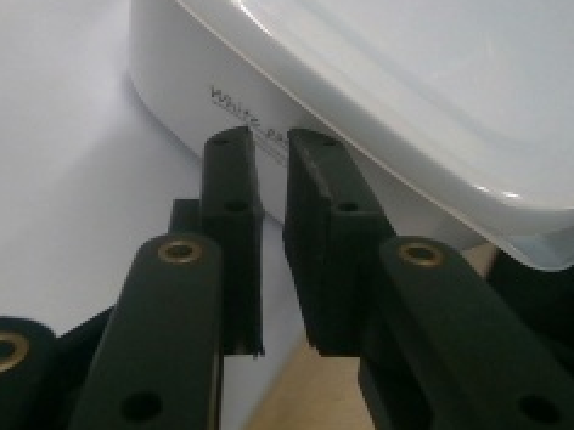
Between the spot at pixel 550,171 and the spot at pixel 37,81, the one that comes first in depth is the spot at pixel 550,171.
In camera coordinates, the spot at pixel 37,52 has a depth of 143 mm.
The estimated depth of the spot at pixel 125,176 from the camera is 139 mm.
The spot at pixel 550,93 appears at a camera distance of 103 mm.
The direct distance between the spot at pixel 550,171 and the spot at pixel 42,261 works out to 110 mm.
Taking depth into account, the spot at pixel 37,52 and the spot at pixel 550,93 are 129 mm apart.
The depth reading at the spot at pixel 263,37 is 88 mm.
